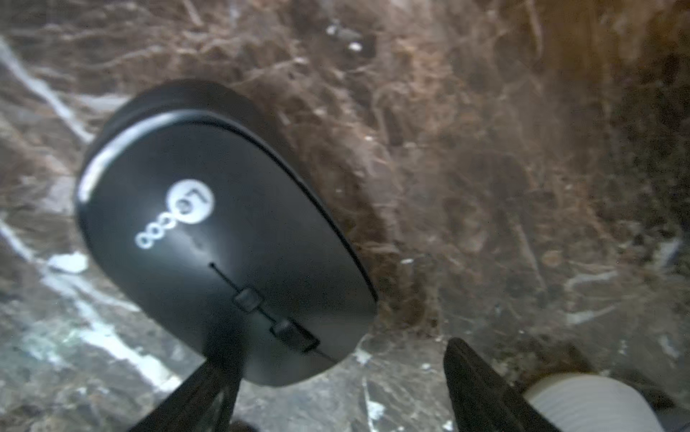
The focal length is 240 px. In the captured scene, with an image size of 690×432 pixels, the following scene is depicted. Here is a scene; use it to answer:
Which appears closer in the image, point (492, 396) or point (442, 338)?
point (492, 396)

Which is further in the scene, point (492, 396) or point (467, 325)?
point (467, 325)

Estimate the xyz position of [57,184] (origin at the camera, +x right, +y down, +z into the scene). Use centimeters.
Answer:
(-9.6, -1.0, 8.1)

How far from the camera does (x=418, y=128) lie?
8.7 centimetres

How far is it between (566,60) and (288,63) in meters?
0.100

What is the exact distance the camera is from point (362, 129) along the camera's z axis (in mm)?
86

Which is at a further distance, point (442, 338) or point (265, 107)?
point (442, 338)

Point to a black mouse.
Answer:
(223,239)

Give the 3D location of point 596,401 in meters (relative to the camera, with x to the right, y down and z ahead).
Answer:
(0.098, 0.067, 0.094)

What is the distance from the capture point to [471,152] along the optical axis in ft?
0.297

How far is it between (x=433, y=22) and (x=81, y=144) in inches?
4.84

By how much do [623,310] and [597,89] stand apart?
92 millimetres

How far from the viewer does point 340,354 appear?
0.269ft

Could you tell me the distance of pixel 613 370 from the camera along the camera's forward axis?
0.115 metres

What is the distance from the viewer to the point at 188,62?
0.078 meters

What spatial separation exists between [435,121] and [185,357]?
0.128 metres

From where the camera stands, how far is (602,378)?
0.099 meters

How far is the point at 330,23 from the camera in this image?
7.9 centimetres
